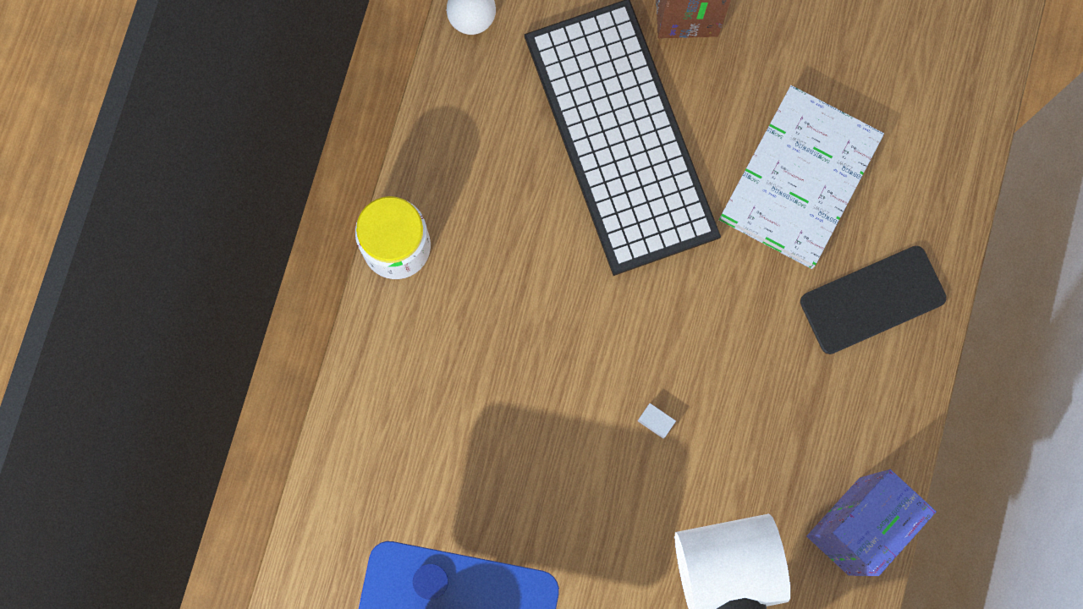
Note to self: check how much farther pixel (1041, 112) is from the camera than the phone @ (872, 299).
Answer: 0.48 m.
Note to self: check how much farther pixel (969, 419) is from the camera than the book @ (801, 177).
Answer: 0.40 m.
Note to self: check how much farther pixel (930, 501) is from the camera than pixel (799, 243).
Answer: 0.50 m.
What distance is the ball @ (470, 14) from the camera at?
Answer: 1.82 m.
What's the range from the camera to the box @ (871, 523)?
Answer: 1.62 m.
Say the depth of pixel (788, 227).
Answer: 1.81 m.
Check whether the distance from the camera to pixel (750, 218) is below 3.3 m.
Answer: Yes.
